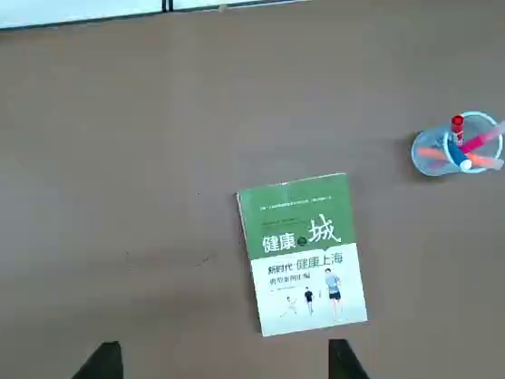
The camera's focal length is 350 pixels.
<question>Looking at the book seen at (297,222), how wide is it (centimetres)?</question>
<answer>I'd put it at 17.2 cm.</answer>
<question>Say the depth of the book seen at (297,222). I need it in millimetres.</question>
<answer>Looks like 558 mm.</answer>
